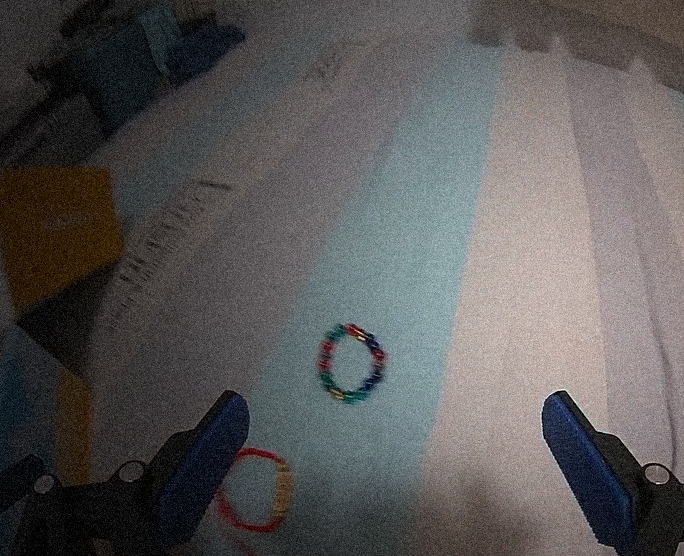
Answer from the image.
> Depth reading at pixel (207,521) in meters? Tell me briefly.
From the lens, pixel (207,521) is about 0.214 m away.
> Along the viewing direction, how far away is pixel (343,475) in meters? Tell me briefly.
The z-distance from the camera to pixel (343,475) is 0.229 m.
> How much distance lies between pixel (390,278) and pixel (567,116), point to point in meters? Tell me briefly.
The estimated distance from pixel (567,116) to pixel (390,278) is 0.496 m.
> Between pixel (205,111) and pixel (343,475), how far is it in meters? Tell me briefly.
Straight-line distance, pixel (343,475) to pixel (205,111): 0.759 m.
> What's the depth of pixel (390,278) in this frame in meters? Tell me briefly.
The estimated depth of pixel (390,278) from the camera is 0.345 m.
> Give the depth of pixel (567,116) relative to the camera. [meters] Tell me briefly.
Pixel (567,116) appears at a camera distance of 0.523 m.
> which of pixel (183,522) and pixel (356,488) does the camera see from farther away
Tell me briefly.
Depth comparison of pixel (183,522) and pixel (356,488): the farther is pixel (356,488).
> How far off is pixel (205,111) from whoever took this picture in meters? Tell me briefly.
In camera coordinates, pixel (205,111) has a depth of 0.706 m.
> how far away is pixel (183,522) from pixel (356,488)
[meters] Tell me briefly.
The direct distance between pixel (356,488) and pixel (183,522) works out to 0.185 m.
